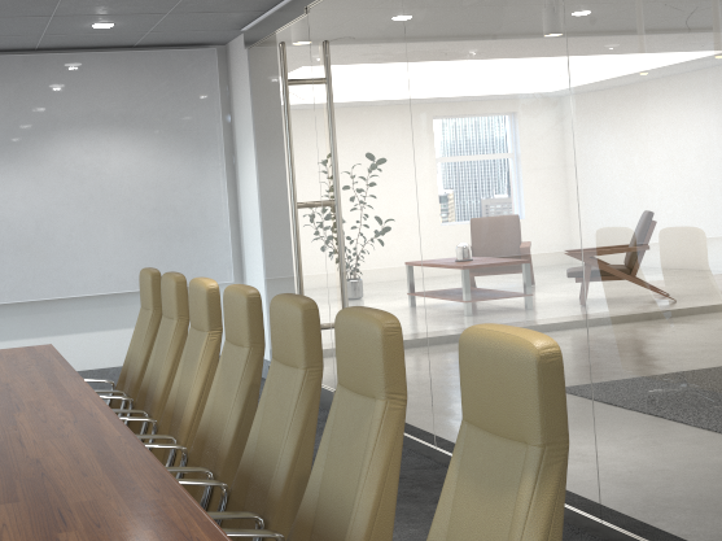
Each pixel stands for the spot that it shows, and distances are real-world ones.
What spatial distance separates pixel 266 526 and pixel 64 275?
7881mm

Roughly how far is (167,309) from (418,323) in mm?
1897

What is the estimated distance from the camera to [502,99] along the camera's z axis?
632 cm

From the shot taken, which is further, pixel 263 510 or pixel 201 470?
pixel 201 470

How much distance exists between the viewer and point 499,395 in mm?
2830

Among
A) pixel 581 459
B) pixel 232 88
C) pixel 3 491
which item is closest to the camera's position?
pixel 3 491

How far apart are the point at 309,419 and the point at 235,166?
827 cm

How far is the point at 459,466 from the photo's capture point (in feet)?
9.97

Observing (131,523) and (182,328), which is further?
(182,328)

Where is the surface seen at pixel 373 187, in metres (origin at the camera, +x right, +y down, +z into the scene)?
(0.09, -0.60, 8.29)

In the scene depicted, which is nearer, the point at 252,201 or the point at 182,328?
the point at 182,328

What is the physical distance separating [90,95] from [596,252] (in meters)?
7.26

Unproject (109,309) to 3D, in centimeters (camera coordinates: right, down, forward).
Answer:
(-261, 40, 1183)

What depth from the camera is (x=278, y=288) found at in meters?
10.9

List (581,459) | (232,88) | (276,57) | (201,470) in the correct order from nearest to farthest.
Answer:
(201,470) < (581,459) < (276,57) < (232,88)

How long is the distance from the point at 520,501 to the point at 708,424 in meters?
2.45

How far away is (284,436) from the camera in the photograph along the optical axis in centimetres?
417

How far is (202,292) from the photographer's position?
5.70 meters

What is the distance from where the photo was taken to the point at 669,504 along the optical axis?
17.2ft

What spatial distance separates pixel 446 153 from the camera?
7073mm

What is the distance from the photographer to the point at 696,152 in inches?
189

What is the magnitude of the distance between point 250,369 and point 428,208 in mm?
2770

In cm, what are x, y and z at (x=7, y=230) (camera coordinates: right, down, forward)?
(-352, -40, 1125)
